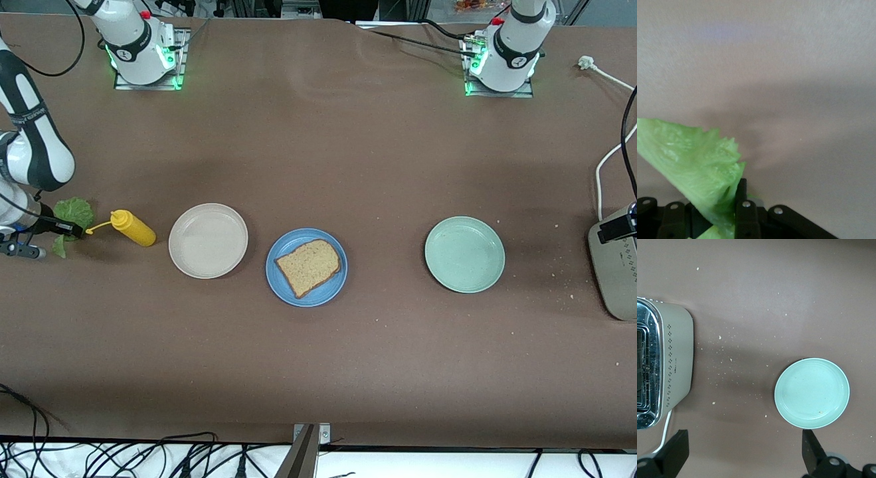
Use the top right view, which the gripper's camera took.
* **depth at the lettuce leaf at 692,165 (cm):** 12.5
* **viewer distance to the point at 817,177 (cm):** 17.2
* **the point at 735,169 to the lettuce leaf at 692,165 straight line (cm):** 3.1
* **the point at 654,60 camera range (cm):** 13.7
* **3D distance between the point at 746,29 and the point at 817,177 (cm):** 13.5
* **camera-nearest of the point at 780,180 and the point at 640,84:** point at 640,84
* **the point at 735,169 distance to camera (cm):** 14.0
